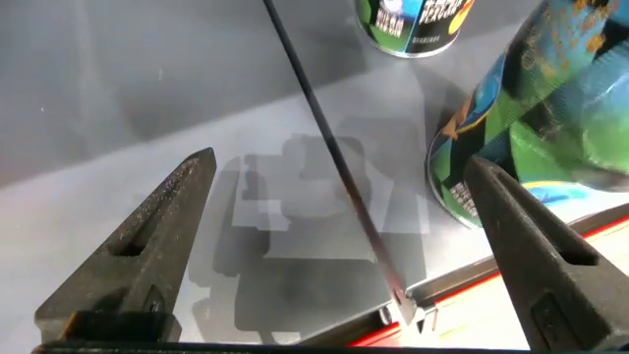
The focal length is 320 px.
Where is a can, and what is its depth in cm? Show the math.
Location: (411, 28)
Endpoints: (363, 29), (459, 29)
Size in the image = 459 - 363 = 96 px
True size ~ 5.7 cm
Distance from the camera = focal length * true size / size in the image = 320 * 5.7 / 96 = 19.0 cm
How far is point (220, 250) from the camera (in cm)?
15.5
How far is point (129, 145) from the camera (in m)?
0.175
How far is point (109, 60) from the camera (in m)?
0.196
